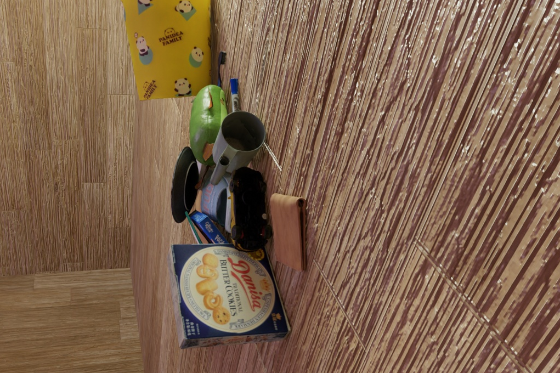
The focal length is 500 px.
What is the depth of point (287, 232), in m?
0.793
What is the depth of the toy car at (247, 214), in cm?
91.3
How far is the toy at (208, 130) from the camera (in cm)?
110.8
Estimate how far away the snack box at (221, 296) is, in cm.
86.8
